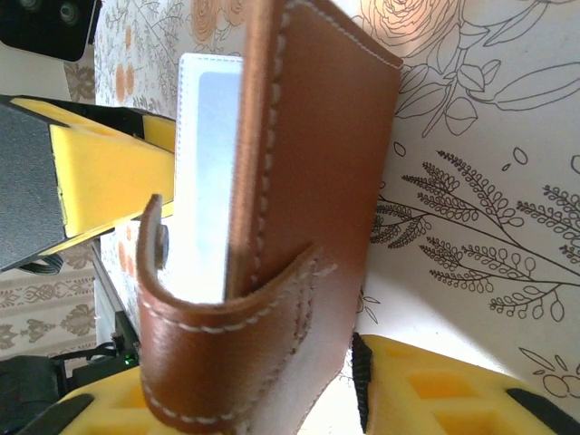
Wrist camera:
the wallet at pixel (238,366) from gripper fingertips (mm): 45
